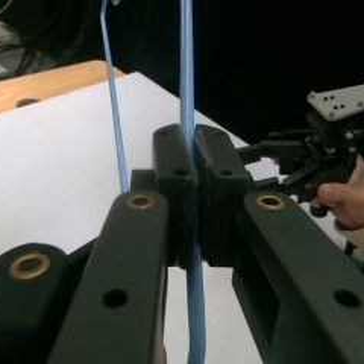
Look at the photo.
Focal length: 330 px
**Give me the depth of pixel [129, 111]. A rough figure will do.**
About 22 in.

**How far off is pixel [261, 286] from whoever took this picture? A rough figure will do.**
About 3 in.

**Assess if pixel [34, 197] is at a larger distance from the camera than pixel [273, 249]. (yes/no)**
Yes.

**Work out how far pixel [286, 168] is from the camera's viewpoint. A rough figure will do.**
About 17 in.

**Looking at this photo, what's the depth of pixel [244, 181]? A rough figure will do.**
About 3 in.

